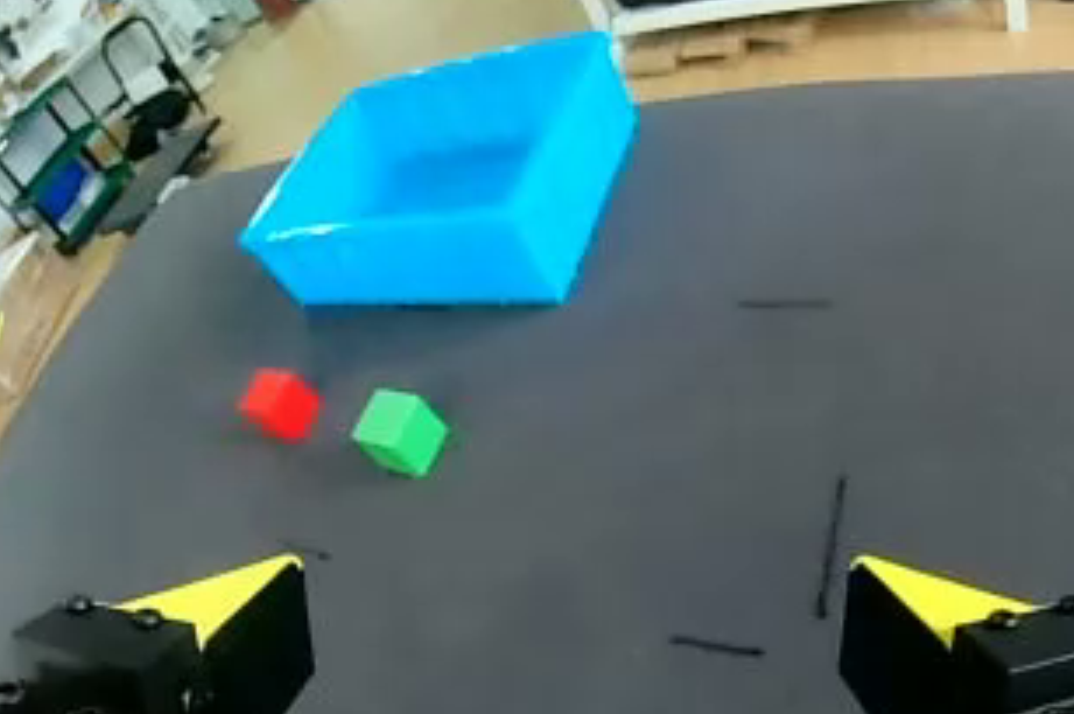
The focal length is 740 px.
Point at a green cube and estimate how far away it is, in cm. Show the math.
Pixel: (397, 428)
Endpoints: (364, 413), (439, 451)
Apparent size = sqrt((439 - 364)^2 + (451 - 413)^2) = 84 px
Actual size ≈ 4.2 cm
Depth = focal length * actual size / apparent size = 740 * 4.2 / 84 = 37.0 cm
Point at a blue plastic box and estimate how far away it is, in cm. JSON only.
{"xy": [449, 183], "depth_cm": 53.1}
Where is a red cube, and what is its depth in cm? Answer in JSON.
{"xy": [278, 407], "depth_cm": 40.6}
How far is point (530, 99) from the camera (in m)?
0.491
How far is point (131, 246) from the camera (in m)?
0.747
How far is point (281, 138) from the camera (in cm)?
258.5
